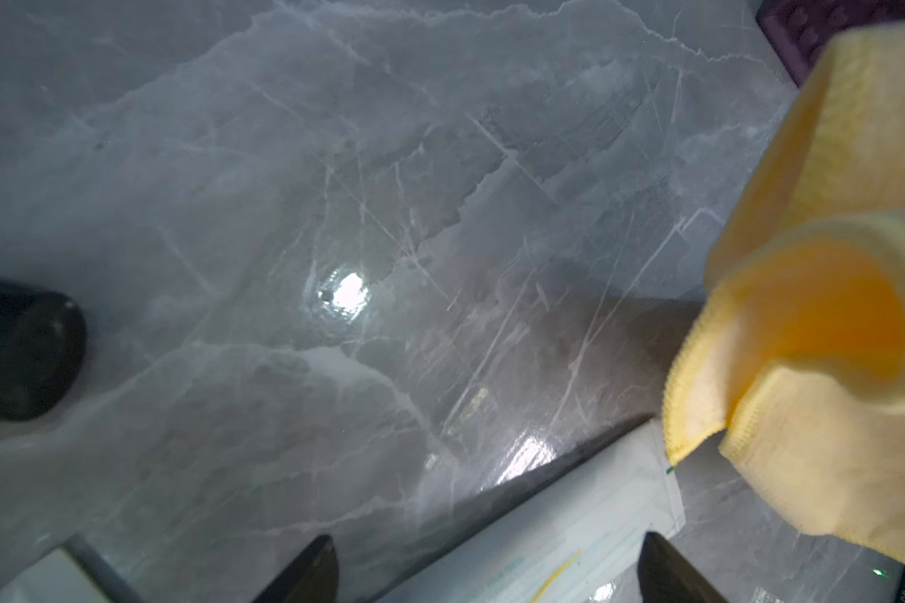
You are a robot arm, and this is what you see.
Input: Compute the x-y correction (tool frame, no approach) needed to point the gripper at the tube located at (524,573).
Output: 1.1 cm right and 3.4 cm down
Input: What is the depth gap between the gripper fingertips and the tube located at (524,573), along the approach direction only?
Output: ~1.8 cm
